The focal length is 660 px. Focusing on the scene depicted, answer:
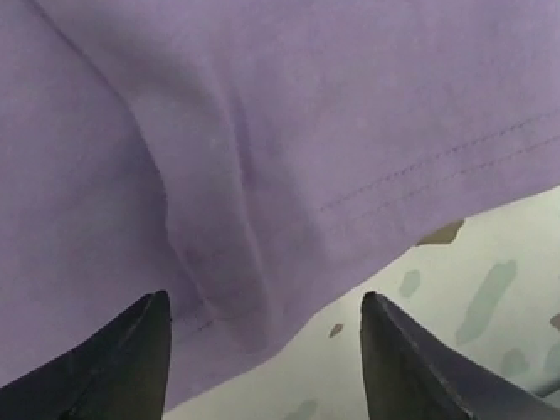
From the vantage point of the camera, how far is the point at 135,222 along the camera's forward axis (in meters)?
0.157

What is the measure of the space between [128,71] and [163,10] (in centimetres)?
1.4

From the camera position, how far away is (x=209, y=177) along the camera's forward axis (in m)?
0.145

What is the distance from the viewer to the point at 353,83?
158mm

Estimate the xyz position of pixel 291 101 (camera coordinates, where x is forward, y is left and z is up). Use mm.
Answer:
(155, -3, 25)

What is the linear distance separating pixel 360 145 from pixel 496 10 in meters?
0.047

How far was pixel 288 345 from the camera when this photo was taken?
7.44 inches

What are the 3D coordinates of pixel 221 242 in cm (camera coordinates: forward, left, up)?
(15.2, 1.4, -0.8)

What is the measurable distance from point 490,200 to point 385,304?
0.054 metres

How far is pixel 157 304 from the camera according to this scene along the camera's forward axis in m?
0.136

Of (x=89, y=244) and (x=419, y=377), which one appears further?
(x=89, y=244)

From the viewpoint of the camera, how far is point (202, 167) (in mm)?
144

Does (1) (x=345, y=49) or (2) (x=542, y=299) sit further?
(2) (x=542, y=299)

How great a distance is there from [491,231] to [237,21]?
102 mm

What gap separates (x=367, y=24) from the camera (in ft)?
0.503

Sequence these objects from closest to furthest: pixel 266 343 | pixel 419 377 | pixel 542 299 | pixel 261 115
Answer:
pixel 419 377, pixel 261 115, pixel 266 343, pixel 542 299

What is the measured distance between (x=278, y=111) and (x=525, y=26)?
0.065 meters

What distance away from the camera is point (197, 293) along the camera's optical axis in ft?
0.556

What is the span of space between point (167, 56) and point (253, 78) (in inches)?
0.84

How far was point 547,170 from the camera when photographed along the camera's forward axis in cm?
16.9

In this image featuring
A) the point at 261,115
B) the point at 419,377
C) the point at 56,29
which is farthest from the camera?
the point at 261,115

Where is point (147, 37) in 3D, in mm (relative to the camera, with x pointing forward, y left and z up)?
(135, 27, 35)
